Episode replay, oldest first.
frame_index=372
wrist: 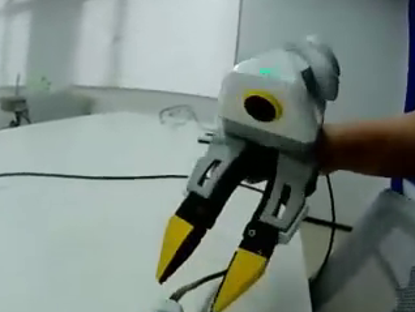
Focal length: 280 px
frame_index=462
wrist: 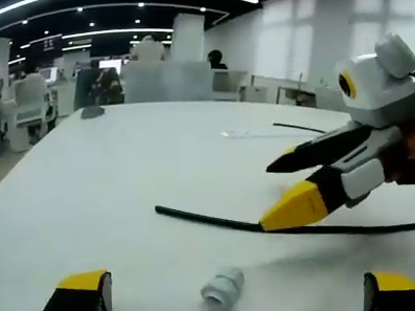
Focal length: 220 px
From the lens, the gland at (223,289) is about twelve centimetres away.
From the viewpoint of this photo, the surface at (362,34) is two hundred six centimetres away.
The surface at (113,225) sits twenty-one centimetres from the camera.
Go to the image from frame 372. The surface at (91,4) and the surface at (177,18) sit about ninety-nine centimetres from each other.
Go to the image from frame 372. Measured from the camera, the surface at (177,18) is two hundred forty-one centimetres away.
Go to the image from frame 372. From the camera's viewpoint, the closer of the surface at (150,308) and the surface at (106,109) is the surface at (150,308).
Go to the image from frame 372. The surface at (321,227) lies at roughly two hundred forty-five centimetres from the camera.
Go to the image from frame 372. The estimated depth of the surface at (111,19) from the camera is two hundred fifty-one centimetres.
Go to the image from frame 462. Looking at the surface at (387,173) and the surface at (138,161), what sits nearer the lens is the surface at (387,173).
